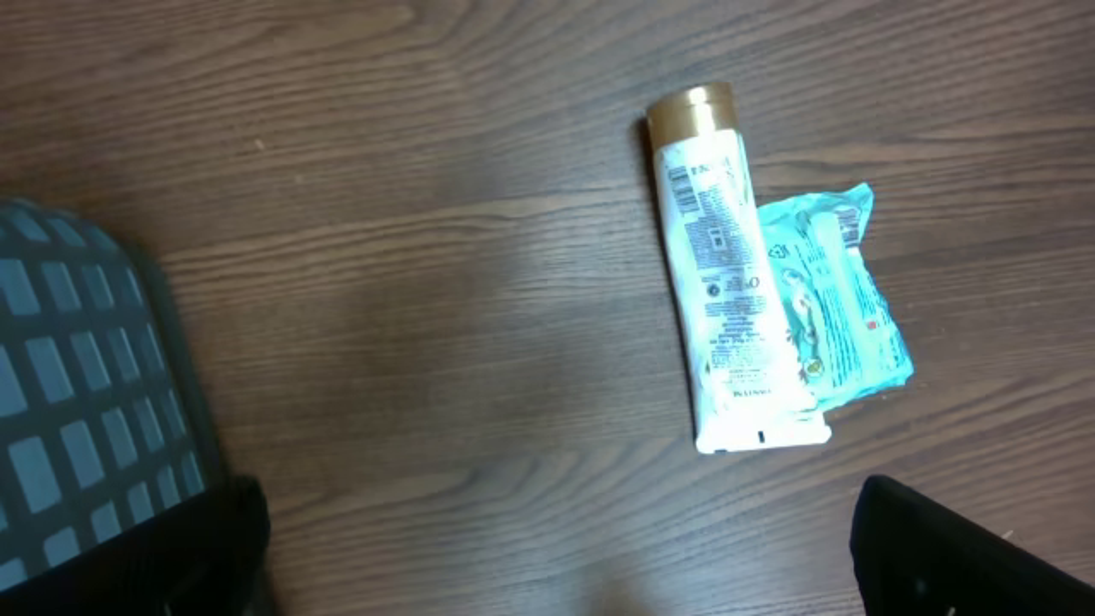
(1) how far and which way, in camera directions (left/right, up/down, forward/back), is the gold cap seen at <690, 113> from the teal packet seen at <852, 353>?
Options: left 10.0 cm / down 12.9 cm / back 2.5 cm | right 10.0 cm / down 12.9 cm / back 2.5 cm | right 10.0 cm / up 12.9 cm / back 2.5 cm | left 10.0 cm / up 12.9 cm / back 2.5 cm
Solution: left 10.0 cm / up 12.9 cm / back 2.5 cm
(2) Is the width of the gold cap seen at <690, 113> under 1.1 cm?
Options: No | Yes
Solution: No
